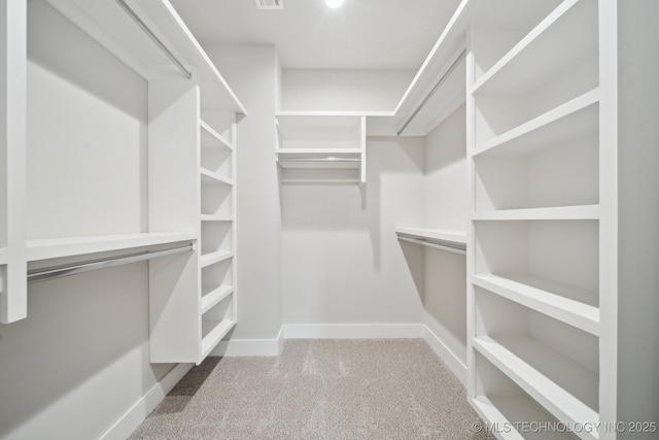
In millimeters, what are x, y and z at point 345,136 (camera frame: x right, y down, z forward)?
(146, -764, 2381)

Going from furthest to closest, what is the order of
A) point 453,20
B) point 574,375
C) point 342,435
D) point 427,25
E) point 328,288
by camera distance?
1. point 328,288
2. point 427,25
3. point 342,435
4. point 453,20
5. point 574,375

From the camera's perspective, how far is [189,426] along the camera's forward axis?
1364 mm

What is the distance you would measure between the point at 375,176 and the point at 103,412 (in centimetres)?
230

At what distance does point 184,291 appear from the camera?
1.43m

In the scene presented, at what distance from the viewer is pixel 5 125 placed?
0.56 m

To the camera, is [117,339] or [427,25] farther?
[427,25]

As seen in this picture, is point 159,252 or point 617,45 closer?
point 617,45

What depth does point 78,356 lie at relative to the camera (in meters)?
1.04

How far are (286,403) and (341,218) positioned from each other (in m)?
1.46

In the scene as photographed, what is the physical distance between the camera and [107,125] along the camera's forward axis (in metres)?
1.19

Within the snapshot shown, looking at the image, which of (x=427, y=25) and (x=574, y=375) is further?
(x=427, y=25)

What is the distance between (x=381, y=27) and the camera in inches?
72.7

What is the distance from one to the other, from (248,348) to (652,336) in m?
2.15

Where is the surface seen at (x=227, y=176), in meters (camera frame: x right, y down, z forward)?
(-0.79, -0.33, 2.01)

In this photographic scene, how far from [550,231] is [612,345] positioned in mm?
574

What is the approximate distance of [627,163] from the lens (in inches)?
23.1

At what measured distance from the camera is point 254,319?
6.82ft

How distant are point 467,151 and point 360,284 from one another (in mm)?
1590

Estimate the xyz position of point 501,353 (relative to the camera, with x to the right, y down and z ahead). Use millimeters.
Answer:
(657, 510, 989)

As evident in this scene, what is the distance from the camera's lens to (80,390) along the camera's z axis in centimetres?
106

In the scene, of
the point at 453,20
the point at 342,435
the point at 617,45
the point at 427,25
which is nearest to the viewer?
the point at 617,45

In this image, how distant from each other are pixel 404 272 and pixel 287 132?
65.9 inches
